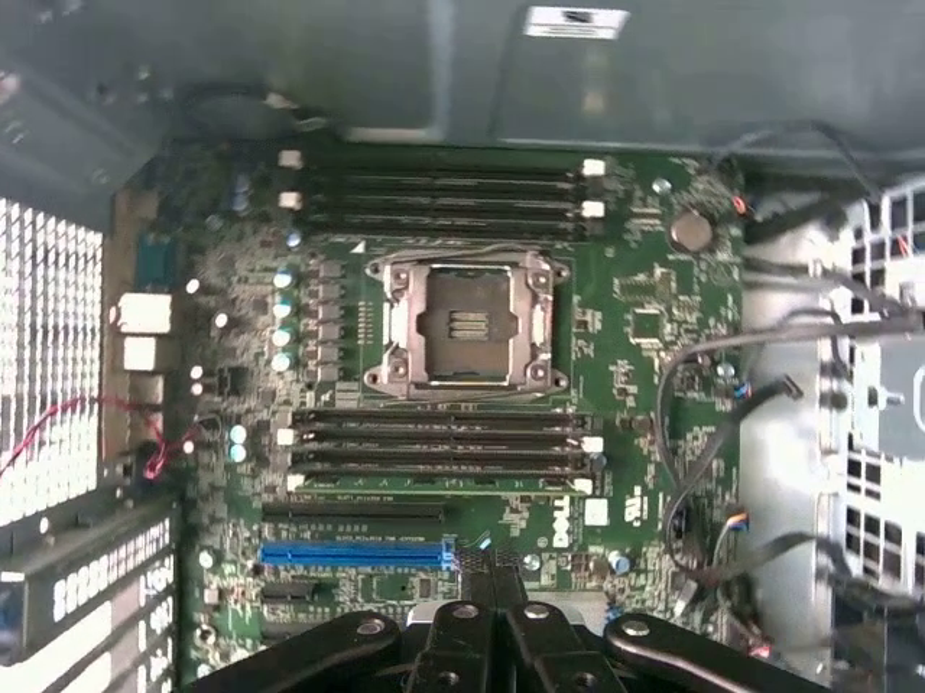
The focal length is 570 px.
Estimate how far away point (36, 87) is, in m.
0.171
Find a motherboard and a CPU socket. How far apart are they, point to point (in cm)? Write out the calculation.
Motherboard: at (431, 332), depth ~ 28.8 cm
CPU socket: at (467, 325), depth ~ 29.0 cm
Difference across the image ~ 1.9 cm
Depth difference = 29.0 - 28.8 = 0.2 cm
Distance = sqrt(difference across the image**2 + depth difference**2) = sqrt(1.9**2 + 0.2**2) = 1.9 cm
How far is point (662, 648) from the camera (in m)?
0.093
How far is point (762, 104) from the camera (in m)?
0.241
